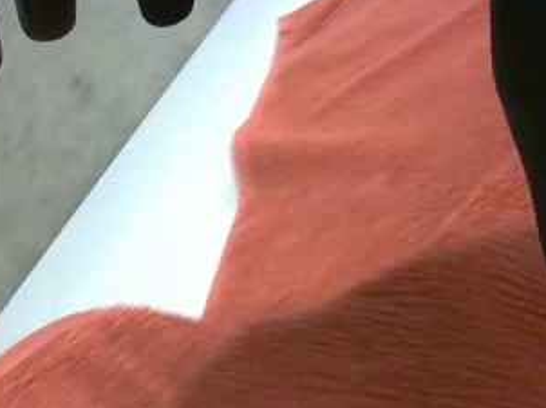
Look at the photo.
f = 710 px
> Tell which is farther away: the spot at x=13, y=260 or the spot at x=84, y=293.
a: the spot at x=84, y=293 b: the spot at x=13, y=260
b
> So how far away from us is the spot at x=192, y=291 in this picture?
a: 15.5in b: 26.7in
a
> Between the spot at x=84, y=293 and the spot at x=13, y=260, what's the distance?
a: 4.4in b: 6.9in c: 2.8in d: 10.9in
b
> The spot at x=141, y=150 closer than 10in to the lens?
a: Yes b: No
b
